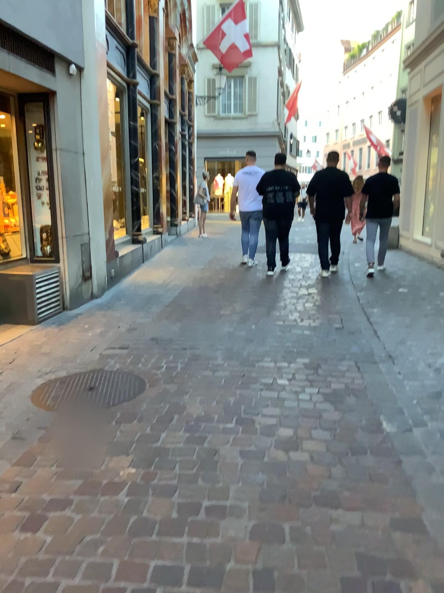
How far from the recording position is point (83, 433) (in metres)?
2.57

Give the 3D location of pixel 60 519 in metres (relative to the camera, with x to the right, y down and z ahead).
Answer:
(-0.62, 0.88, 1.88)

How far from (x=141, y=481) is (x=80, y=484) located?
0.84ft

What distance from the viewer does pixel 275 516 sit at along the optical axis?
6.13ft

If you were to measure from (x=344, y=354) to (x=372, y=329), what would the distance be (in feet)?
2.55

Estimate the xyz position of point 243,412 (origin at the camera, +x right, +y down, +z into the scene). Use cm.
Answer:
(12, 68, 275)

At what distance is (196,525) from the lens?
1.82 m

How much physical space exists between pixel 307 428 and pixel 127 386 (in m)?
1.23

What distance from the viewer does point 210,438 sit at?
2.48 m

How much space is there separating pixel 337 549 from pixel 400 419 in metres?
1.14

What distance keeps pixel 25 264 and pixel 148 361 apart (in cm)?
211

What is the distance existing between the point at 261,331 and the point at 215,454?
81.8 inches

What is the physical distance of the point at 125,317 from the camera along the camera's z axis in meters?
4.85

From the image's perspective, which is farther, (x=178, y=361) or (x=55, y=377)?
(x=178, y=361)

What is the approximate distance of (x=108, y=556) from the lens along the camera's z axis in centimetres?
168

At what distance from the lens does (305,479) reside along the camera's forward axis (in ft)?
6.94

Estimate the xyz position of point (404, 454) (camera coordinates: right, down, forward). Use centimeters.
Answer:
(87, 78, 234)

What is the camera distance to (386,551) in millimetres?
1710

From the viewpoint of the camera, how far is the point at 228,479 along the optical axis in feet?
6.93
